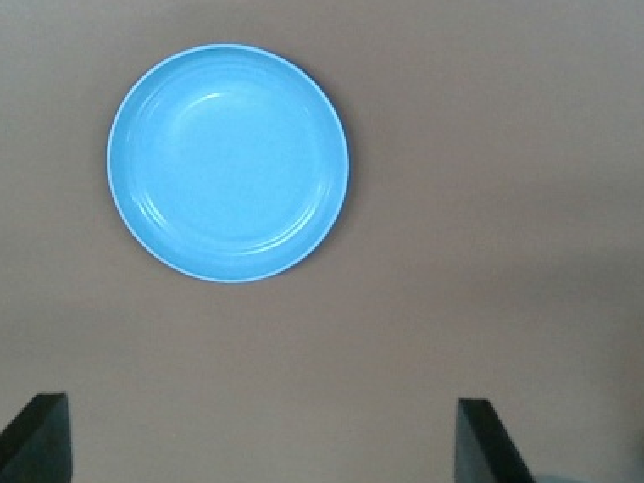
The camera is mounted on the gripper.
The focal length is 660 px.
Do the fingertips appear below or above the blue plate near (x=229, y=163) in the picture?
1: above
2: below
2
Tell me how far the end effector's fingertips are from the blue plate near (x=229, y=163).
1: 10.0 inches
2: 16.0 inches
2
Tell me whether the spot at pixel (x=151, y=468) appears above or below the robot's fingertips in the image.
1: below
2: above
1
